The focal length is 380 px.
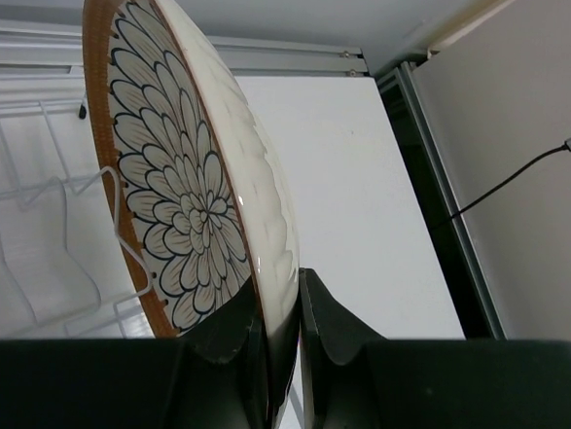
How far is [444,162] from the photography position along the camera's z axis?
2.397ft

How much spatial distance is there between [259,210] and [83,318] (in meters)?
0.249

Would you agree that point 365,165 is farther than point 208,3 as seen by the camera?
Yes

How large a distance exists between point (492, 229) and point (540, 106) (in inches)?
8.62

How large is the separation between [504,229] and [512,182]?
0.278 ft

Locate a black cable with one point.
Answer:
(512, 177)

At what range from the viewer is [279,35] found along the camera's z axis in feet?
1.682

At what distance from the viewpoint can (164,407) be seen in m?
0.034

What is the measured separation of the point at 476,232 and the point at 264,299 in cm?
71.6

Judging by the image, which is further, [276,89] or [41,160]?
[276,89]

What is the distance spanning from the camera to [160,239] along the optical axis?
225 mm

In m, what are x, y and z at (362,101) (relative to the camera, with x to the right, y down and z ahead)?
(0.108, -0.158, 0.537)

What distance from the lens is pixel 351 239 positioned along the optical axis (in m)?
0.457

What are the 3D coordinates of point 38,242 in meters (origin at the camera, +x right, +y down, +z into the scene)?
(-0.182, 0.021, 0.281)

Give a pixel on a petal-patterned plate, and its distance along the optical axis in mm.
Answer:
[178, 177], 201 mm

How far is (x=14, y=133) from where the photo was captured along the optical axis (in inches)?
11.45

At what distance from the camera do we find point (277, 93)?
1.481ft

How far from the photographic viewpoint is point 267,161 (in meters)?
0.107
